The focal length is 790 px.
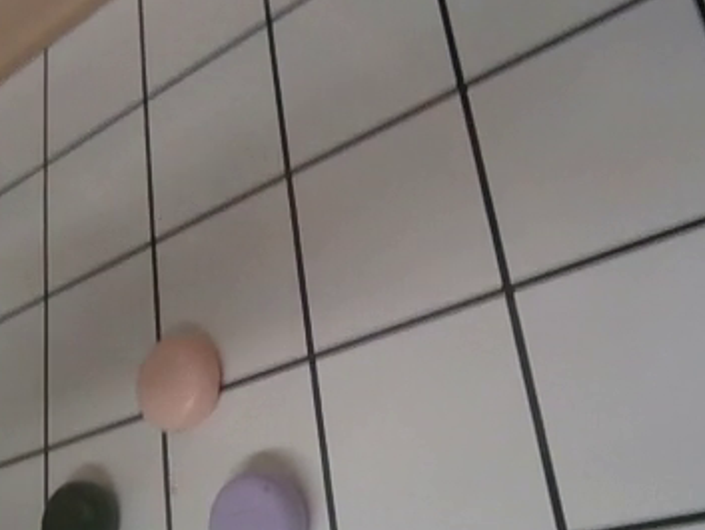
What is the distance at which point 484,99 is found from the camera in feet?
1.174

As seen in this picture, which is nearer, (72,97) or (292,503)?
(292,503)

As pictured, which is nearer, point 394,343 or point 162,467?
point 394,343

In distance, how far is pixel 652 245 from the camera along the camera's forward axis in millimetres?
298

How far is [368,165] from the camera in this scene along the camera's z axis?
38.3 cm

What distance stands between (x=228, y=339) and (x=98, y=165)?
178 mm

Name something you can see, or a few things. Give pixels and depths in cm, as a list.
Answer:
- tiled desk (642,397): 28.4 cm

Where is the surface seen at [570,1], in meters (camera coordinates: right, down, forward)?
(0.092, -0.112, 0.348)

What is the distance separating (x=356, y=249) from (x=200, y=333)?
0.335 ft

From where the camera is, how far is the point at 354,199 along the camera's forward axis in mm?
383

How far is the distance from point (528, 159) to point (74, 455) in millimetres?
300

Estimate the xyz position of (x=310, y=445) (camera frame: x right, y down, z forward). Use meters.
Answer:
(-0.019, 0.082, 0.356)

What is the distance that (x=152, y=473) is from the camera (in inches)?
15.94

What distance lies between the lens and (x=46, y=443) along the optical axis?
0.461 m

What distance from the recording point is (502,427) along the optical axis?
0.309 m

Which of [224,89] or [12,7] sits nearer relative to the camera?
[224,89]

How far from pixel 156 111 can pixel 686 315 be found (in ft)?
1.096

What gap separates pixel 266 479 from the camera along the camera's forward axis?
0.348 m
